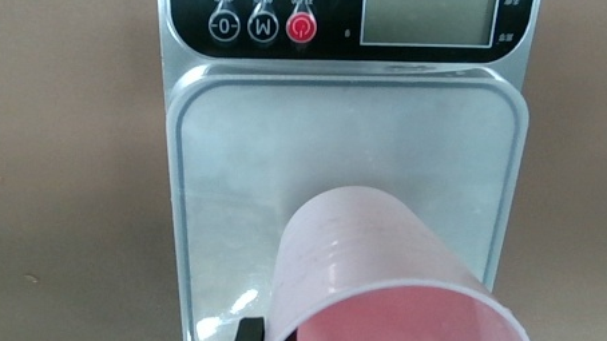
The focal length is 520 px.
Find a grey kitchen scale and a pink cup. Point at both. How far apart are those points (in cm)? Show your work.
Grey kitchen scale: pixel (341, 51), depth ≈ 20.4 cm
Pink cup: pixel (389, 312), depth ≈ 20.1 cm
Offset in the image plane ≈ 10.4 cm
Depth offset = 20.4 - 20.1 = 0.3 cm
Total distance = sqrt(offset in the image plane^2 + depth offset^2) = sqrt(10.4^2 + 0.3^2) = 10.4 cm
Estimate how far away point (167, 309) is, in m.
0.27
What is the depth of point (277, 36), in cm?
19.9
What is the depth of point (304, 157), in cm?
20.7
